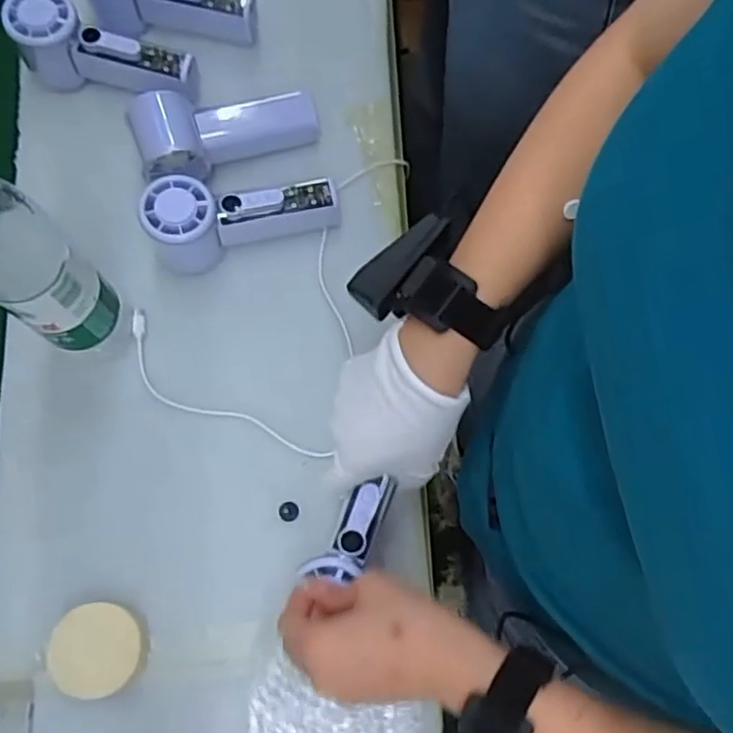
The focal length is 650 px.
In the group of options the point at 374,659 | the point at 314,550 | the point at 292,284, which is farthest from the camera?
the point at 292,284

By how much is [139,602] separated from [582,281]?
413 mm

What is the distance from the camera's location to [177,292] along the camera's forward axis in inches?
21.88

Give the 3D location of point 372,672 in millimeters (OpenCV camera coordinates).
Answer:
(3, 165, 334)

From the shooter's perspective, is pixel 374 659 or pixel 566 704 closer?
pixel 566 704

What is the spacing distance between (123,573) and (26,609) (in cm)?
7.0

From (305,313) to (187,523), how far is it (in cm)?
19.3

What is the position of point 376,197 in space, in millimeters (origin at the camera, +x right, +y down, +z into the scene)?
(9, -143, 585)

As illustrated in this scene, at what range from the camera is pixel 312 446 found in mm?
508

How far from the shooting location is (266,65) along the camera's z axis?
65.6cm

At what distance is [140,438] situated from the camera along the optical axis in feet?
1.669

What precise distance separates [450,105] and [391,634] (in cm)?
48.2

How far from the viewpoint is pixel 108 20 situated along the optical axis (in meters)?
0.636

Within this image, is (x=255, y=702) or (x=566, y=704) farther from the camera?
(x=255, y=702)

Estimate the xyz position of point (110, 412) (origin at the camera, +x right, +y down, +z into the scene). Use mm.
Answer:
(-199, 38, 512)

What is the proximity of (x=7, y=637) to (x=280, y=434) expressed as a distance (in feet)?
0.807

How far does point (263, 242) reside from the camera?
1.858 ft

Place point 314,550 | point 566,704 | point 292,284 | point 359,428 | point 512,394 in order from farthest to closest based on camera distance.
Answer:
point 292,284 > point 314,550 > point 359,428 > point 512,394 > point 566,704

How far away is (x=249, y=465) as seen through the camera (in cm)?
50.8

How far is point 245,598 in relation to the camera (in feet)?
1.581

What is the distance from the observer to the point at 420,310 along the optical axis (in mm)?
368

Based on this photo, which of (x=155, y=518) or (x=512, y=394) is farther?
(x=155, y=518)

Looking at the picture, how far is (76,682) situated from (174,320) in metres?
0.281
